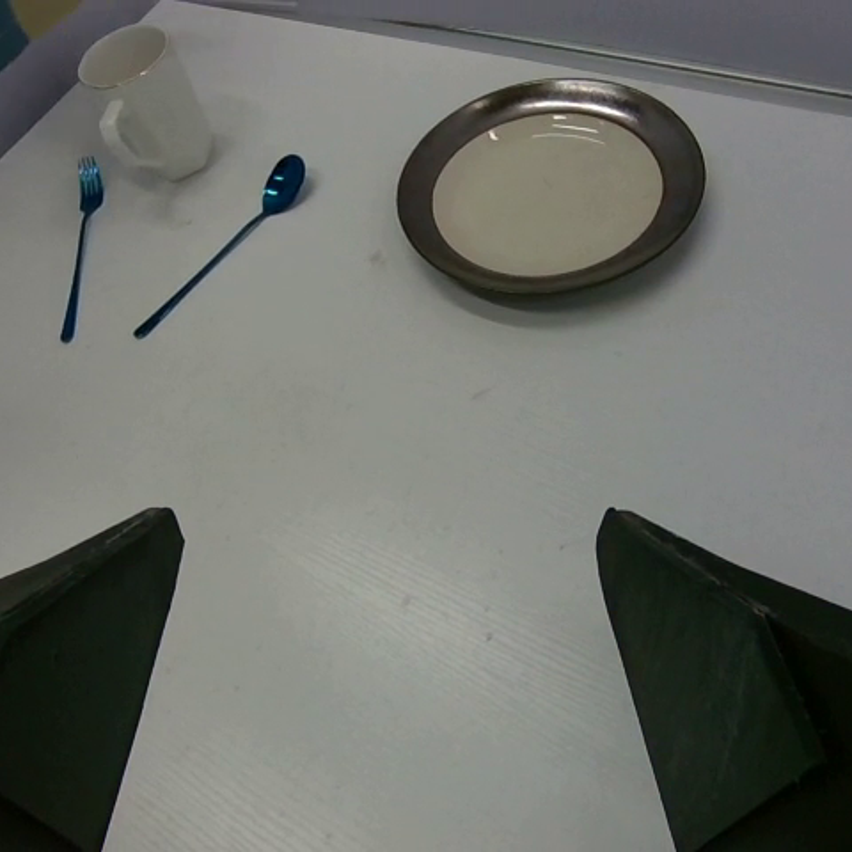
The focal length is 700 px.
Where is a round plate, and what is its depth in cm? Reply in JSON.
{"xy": [554, 185], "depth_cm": 55.0}
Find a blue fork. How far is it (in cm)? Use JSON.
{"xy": [89, 169], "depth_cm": 67.4}
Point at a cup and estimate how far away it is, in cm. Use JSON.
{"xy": [155, 128], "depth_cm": 58.9}
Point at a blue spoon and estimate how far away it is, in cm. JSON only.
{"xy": [286, 178], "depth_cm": 59.3}
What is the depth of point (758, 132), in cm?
53.1
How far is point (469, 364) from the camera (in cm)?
48.5
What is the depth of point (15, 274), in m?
0.645
